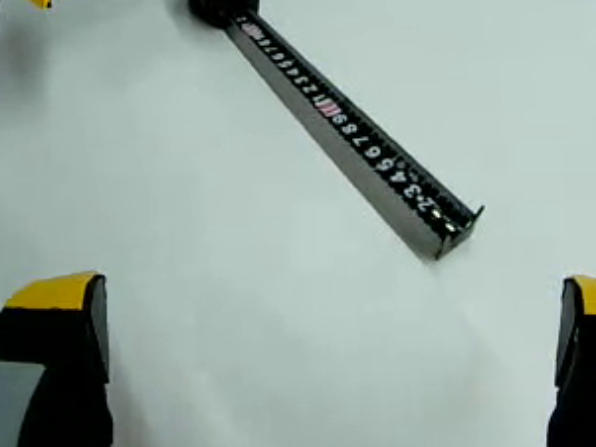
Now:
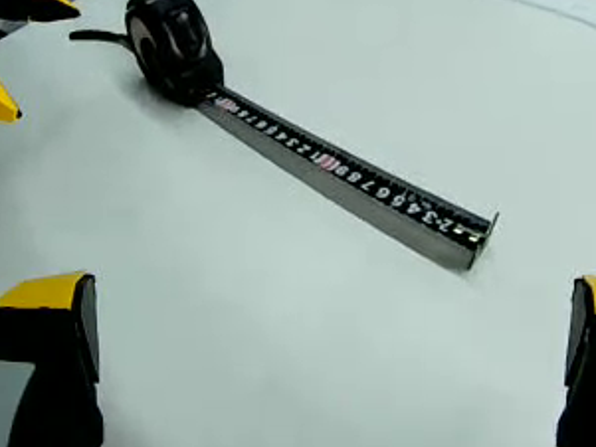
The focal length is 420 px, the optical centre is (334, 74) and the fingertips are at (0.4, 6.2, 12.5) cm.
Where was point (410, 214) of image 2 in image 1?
[393, 183]
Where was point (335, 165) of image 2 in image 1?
[335, 112]
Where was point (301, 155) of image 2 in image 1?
[305, 95]
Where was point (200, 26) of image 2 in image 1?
out of view
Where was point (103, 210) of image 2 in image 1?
[107, 112]
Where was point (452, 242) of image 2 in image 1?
[426, 225]
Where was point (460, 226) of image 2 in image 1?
[439, 210]
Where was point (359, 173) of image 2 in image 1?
[356, 125]
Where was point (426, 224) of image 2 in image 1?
[405, 198]
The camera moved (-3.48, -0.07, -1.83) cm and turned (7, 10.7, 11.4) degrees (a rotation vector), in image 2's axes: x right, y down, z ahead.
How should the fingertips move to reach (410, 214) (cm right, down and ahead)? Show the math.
In image 1: (393, 183)
Lens distortion: small
Without the rotation = (393, 183) rotated by (-7, -10.7, -11.4) degrees = (341, 231)
Disparity in x = 341 - 410 = -69 px
Pixels from centre = 341 - 334 = 7 px
Depth = (focal length · move right - pixels from centre · move ahead) / disparity = (420 · (-3.48) - 7 · (-1.83)) / (-69) = (-1461.6 - (-12.81)) / (-69) = -1448.79 / (-69) = 21.0 cm
Right of the camera ≈ 4.0 cm
Down from the camera ≈ 7.4 cm
From the fingertips = (right, down, depth) - fingertips = (4.0, 7.4, 21.0) - (0.4, 6.2, 12.5) = (3.6, 1.2, 8.5) cm
Would closing now pinch that exact spot? no
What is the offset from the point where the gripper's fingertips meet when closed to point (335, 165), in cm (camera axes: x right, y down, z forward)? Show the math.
In image 1: (335, 112)
Lens distortion: small
Without the rotation = (335, 112) rotated by (-7, -10.7, -11.4) degrees = (268, 172)
Disparity in x = 268 - 335 = -67 px
Pixels from centre = 268 - 334 = -66 px
Depth = (focal length · move right - pixels from centre · move ahead) / disparity = (420 · (-3.48) - (-66) · (-1.83)) / (-67) = (-1461.6 - 120.78) / (-67) = -1582.38 / (-67) = 23.6 cm
Right of the camera = (x - centre x) · depth / focal length = (335 - 334) · 23.6 / 420 = 0.1 cm
Down from the camera = (y - centre y) · depth / focal length = (165 - 74) · 23.6 / 420 = 5.1 cm
From the fingertips = (right, down, depth) - fingertips = (0.1, 5.1, 23.6) - (0.4, 6.2, 12.5) = (-0.3, -1.1, 11.1) cm
Would closing now pinch that exact spot? no
